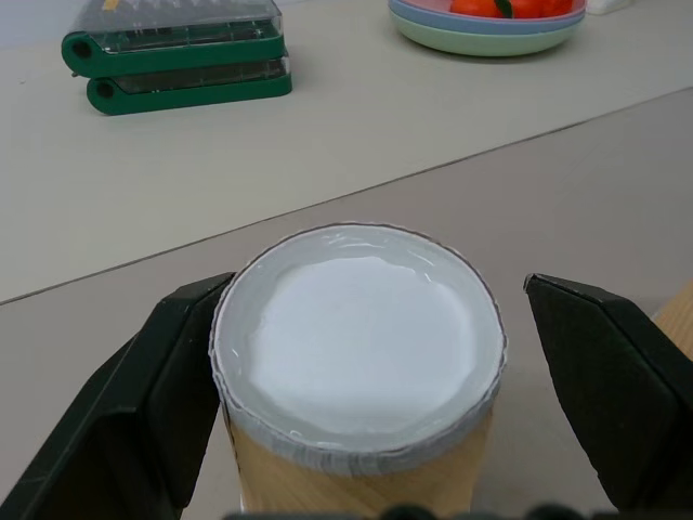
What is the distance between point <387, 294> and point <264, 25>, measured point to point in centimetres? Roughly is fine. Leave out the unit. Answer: 32
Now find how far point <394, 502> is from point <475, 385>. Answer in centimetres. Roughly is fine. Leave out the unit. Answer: 2
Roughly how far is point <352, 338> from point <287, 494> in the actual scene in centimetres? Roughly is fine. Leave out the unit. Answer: 3
